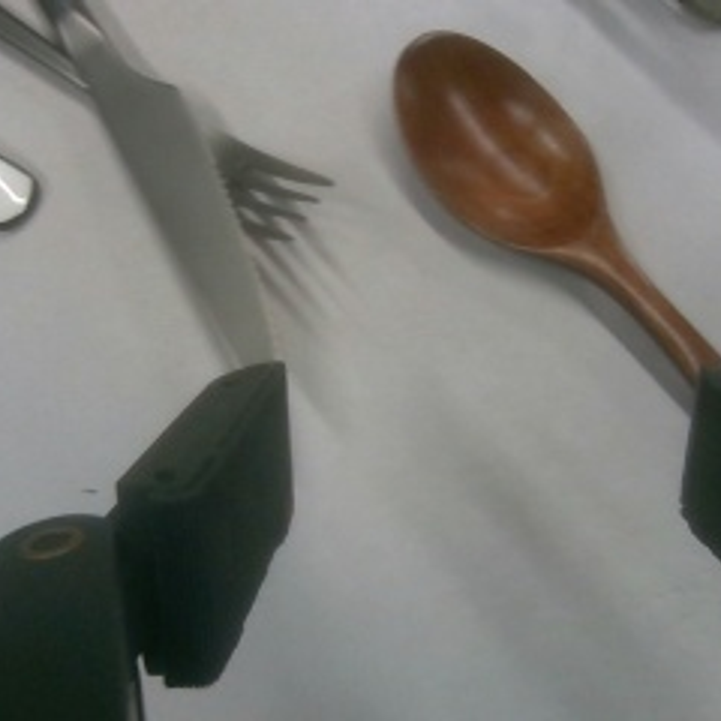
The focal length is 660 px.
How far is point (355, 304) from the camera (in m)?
0.169
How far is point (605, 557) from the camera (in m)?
0.158
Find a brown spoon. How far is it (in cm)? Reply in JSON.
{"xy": [497, 145], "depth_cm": 16.1}
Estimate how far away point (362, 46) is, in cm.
18.6
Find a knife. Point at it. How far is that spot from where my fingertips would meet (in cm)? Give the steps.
Where the fingertips would meet: pixel (480, 399), depth ≈ 11.2 cm
Knife: pixel (148, 121), depth ≈ 16.7 cm
Ahead = object depth − fingertip depth = 16.7 − 11.2 = 5.5 cm
Right of the fingertips ≈ -8.0 cm
Down from the fingertips ≈ -6.8 cm
Distance = √(ahead² + right² + down²) = √(5.5² + (-8.0)² + (-6.8)²) = 11.9 cm
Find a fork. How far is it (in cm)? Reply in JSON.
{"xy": [262, 178], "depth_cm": 17.6}
